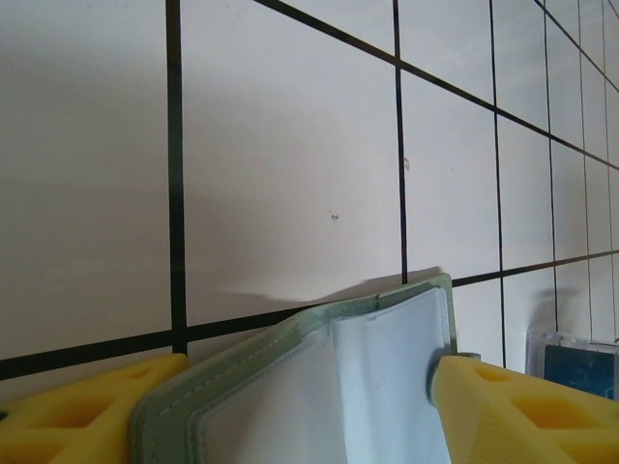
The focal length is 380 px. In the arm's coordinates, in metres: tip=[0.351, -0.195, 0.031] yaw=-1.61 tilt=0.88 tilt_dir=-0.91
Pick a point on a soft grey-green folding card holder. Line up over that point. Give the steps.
Soft grey-green folding card holder: at (325, 387)
Going straight down, the gripper lands at: (284, 363)
Error right in the image ≈ 0.018 m
Error up in the image ≈ -0.010 m
Image right, in the arm's axes = (cos(yaw), sin(yaw)) = (cos(-1.61), sin(-1.61)) = (-0.039, -0.999)
Image up, in the arm's axes = (-sin(yaw), cos(yaw)) = (0.999, -0.039)
Move = error right * image right + error up * image up = 0.018 * (-0.039, -0.999) + (-0.010) * (0.999, -0.039) = (-0.011, -0.018) m
New position = tip + move = (0.351, -0.195) + (-0.011, -0.018) = (0.340, -0.213) m
Distance to move = sqrt((-0.011)^2 + (-0.018)^2) = 0.021 m
Lined up to begin with (within 0.02 m)? 0.021 >= 0.02, so no
